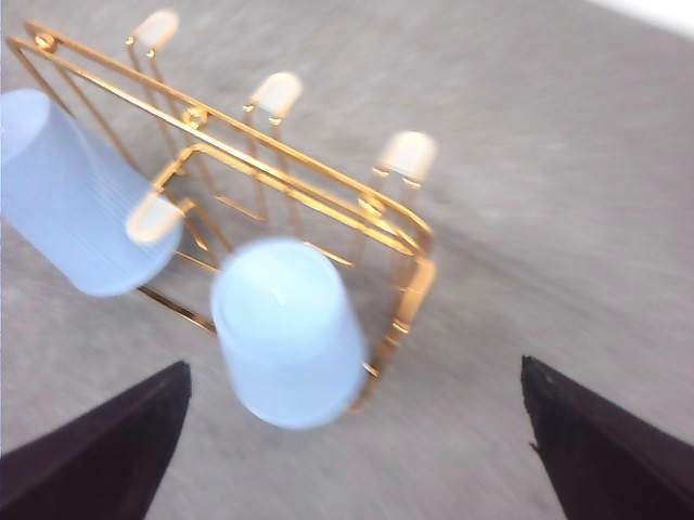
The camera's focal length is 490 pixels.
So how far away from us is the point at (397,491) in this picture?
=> Approximately 312 millimetres.
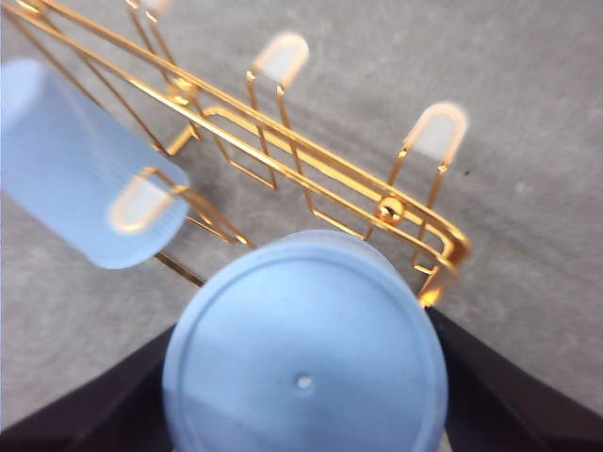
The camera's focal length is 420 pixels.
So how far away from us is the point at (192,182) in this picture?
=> Approximately 338 millimetres.
